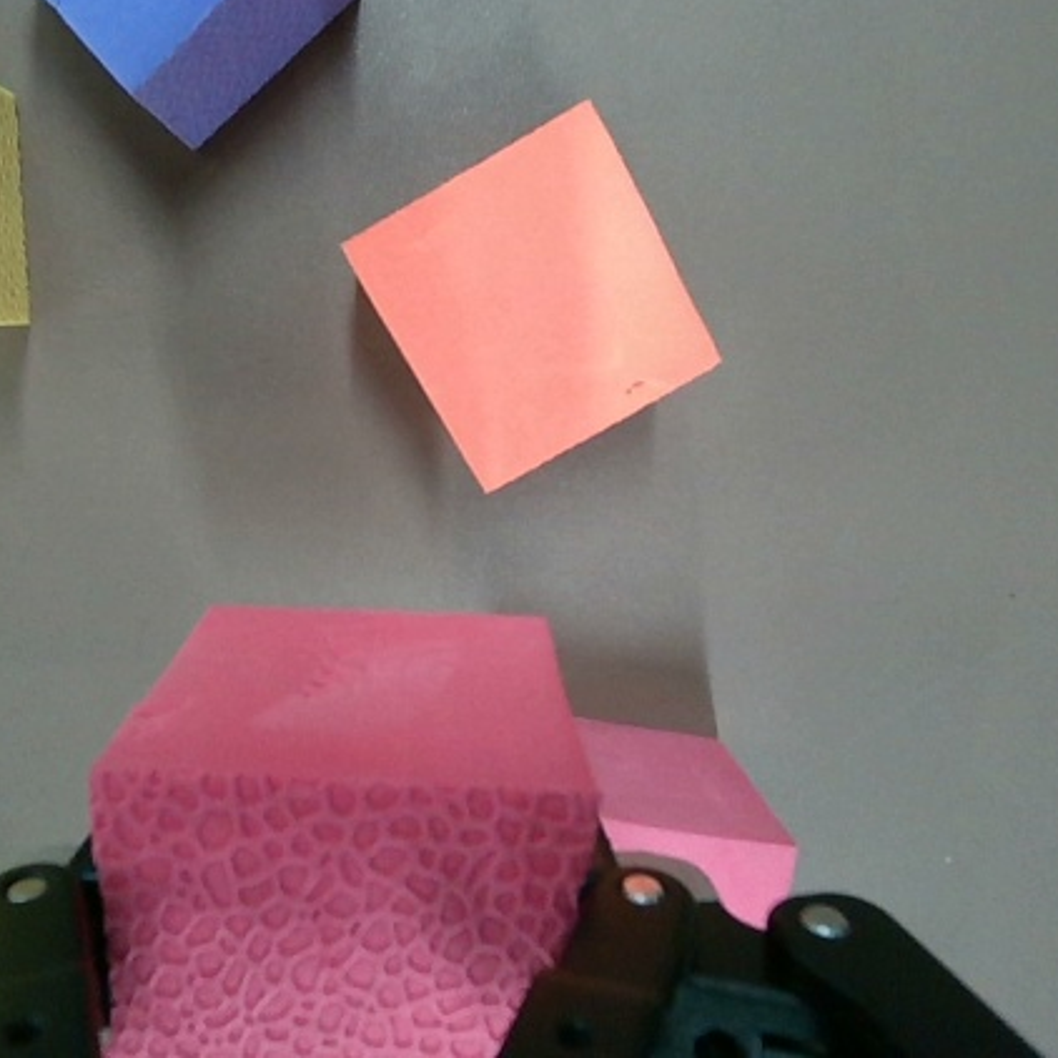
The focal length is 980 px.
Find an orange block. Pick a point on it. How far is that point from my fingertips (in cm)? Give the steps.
Where the fingertips would meet: pixel (360, 834), depth ≈ 16.4 cm
Orange block: pixel (527, 292), depth ≈ 20.5 cm
Forward = object depth − fingertip depth = 20.5 − 16.4 = 4.1 cm
Right of the fingertips ≈ 3.3 cm
Down from the fingertips ≈ -9.9 cm
Straight-line distance = √(forward² + right² + down²) = √(4.1² + 3.3² + (-9.9)²) = 11.2 cm
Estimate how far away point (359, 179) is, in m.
0.259
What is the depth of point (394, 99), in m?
0.256
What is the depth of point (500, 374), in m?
0.208
